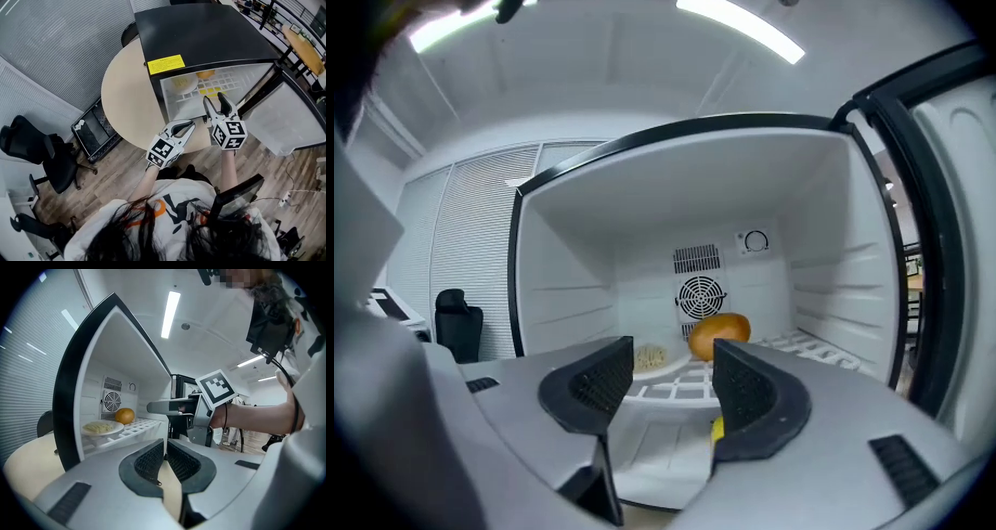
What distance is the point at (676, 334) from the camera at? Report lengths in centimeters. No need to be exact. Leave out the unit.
31
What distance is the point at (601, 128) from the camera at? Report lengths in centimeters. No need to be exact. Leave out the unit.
122
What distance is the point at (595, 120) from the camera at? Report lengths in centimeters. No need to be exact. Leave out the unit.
122
